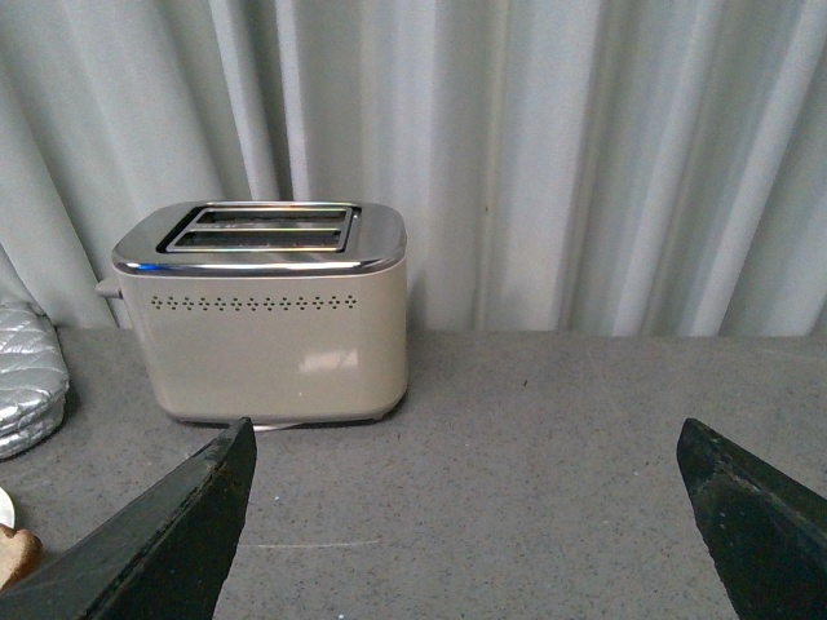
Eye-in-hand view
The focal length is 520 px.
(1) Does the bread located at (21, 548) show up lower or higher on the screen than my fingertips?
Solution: The bread located at (21, 548) is lower in the image.
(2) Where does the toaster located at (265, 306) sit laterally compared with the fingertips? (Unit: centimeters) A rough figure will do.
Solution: About 13 cm left, I think.
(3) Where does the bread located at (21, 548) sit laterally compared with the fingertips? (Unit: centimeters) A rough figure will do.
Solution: About 28 cm left, I think.
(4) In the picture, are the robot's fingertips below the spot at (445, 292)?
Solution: Yes.
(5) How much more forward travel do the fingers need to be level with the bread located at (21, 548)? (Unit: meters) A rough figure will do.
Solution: 0.15 m from the fingertips.
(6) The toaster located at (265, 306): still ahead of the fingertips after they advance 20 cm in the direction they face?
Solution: Yes.
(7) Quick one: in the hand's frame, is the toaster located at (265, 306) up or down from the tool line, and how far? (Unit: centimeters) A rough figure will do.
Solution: You'd move 14 cm down.
